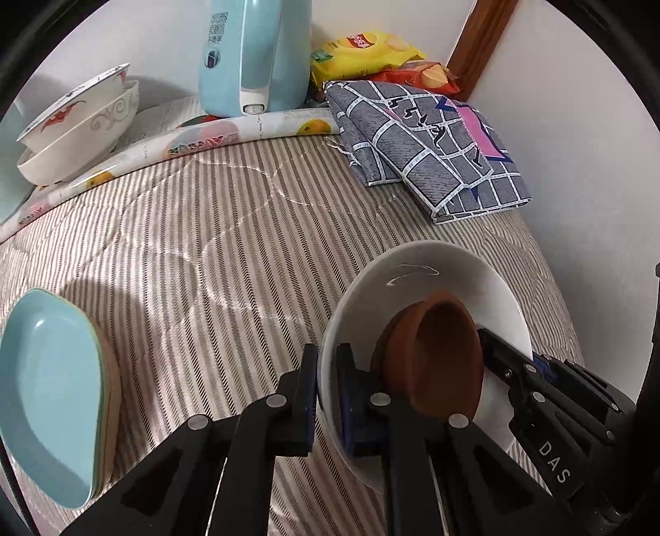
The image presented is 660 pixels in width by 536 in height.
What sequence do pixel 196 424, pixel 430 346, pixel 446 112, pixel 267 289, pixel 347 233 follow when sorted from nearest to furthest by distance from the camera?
pixel 196 424 → pixel 430 346 → pixel 267 289 → pixel 347 233 → pixel 446 112

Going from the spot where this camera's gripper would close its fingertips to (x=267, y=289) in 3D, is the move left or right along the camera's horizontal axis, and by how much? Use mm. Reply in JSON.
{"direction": "left", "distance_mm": 40}

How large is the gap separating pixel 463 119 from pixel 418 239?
0.685 ft

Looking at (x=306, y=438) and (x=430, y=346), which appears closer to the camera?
(x=306, y=438)

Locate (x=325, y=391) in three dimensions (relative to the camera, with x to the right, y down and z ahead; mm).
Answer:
(0, 38, 87)

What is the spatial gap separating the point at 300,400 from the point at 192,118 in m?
0.35

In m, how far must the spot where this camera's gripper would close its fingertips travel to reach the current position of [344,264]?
0.08

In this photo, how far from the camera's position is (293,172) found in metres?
0.23

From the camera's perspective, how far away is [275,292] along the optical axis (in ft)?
0.57

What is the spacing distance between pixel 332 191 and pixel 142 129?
28.3 centimetres

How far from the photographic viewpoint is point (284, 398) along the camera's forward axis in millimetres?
78

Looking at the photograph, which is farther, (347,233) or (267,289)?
(347,233)

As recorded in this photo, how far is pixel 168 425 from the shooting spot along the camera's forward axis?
0.12m

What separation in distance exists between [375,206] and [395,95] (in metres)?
0.14

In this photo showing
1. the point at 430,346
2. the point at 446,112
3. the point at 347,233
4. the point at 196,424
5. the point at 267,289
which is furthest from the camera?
the point at 446,112

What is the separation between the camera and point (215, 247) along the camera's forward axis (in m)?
0.18

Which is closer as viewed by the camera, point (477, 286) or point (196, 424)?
point (196, 424)

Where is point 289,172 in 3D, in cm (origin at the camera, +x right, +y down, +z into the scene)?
(-3.5, -10.9, 22.5)

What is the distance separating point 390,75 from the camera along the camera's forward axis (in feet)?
0.86

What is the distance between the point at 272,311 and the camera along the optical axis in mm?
167

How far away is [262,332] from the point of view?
16.0 cm

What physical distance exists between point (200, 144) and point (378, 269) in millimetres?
225

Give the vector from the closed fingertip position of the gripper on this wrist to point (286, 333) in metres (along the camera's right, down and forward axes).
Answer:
(-0.025, -0.004, 0.032)

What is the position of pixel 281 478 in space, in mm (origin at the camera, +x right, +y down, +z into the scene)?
(-27, 118, 122)

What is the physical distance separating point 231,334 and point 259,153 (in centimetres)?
18.4

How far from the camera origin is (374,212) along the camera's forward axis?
0.732 feet

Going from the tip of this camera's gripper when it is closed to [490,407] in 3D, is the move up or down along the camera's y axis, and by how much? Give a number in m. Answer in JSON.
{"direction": "down", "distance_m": 0.036}
